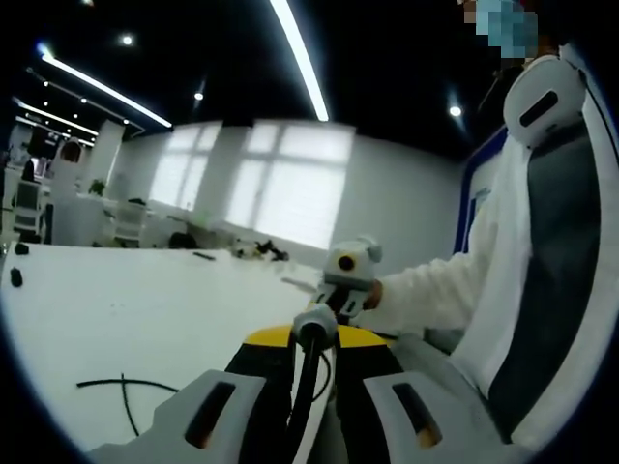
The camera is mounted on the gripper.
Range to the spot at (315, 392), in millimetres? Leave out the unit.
359
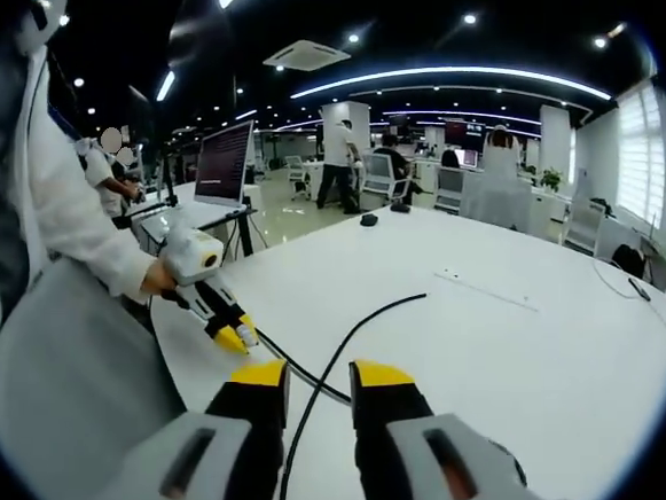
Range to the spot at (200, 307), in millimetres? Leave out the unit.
284
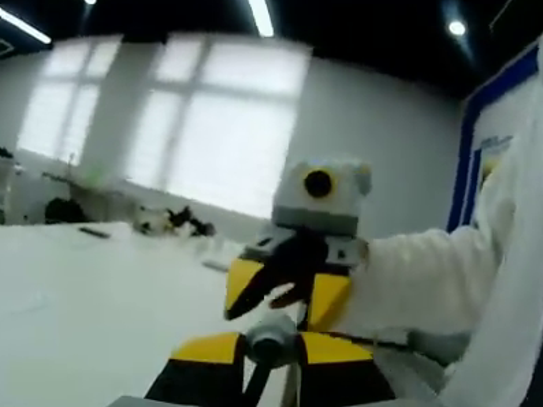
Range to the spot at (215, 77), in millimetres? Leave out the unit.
2617
